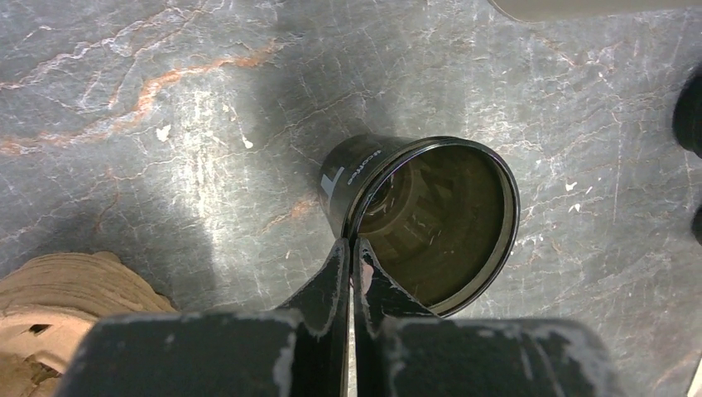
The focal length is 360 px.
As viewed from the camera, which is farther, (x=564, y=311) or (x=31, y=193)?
(x=564, y=311)

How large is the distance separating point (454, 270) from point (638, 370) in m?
0.453

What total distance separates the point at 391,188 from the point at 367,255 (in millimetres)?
101

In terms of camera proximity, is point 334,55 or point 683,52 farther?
point 683,52

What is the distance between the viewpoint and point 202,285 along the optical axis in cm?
25.2

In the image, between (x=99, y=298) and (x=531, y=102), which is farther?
(x=531, y=102)

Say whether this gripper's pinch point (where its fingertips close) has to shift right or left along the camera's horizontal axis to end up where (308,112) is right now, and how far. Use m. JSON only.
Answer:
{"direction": "left", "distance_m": 0.029}

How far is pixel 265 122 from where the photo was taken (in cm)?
22.2

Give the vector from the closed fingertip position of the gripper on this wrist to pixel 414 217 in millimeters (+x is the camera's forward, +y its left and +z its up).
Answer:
(61, -36, 8)

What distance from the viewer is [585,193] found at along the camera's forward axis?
12.42 inches

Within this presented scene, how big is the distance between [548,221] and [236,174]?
265 millimetres

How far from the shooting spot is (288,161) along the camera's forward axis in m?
0.235

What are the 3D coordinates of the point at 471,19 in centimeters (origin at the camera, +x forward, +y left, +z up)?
(23.1, -7.5, 11.7)

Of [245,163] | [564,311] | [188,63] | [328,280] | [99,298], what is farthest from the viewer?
[564,311]

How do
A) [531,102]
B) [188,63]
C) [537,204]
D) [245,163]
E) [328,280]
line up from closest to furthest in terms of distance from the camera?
[328,280] < [188,63] < [245,163] < [531,102] < [537,204]

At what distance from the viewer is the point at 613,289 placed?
0.379 meters

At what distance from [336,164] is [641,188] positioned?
0.307 metres

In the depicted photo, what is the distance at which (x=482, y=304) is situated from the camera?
33.4 centimetres

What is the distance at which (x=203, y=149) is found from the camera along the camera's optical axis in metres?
0.218

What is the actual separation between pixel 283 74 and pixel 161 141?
0.271ft

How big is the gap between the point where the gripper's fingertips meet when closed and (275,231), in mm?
115

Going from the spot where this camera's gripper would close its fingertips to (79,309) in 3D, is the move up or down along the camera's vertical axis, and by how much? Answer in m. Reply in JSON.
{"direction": "down", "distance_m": 0.030}

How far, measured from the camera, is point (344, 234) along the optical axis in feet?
0.468

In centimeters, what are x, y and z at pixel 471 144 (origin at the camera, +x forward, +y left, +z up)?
(15.6, -5.0, 2.4)

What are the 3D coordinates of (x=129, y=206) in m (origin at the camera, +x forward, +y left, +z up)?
(0.219, 0.140, -0.004)

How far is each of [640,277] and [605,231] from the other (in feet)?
0.315

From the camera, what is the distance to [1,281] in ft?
0.545
